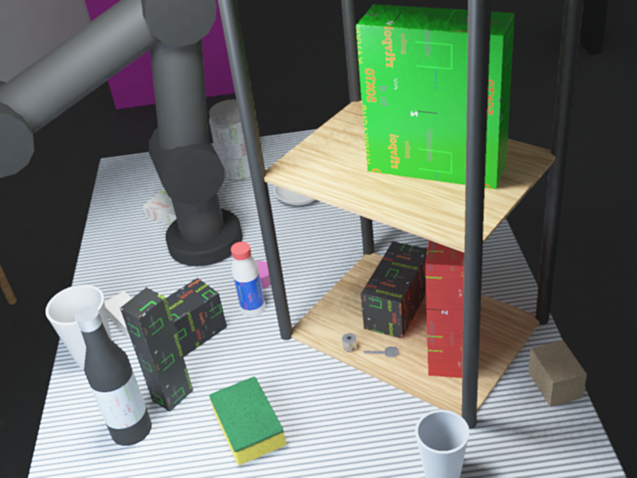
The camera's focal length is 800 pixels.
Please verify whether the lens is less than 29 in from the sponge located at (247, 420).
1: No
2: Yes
1
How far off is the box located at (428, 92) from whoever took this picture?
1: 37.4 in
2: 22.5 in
1
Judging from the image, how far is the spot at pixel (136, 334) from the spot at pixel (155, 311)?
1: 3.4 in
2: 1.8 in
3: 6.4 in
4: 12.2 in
2
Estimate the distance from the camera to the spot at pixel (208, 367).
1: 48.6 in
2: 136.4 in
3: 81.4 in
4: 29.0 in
1
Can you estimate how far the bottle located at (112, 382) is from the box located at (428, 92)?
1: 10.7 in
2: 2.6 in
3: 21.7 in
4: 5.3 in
3
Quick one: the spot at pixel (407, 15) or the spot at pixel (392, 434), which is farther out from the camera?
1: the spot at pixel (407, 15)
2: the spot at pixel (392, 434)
2
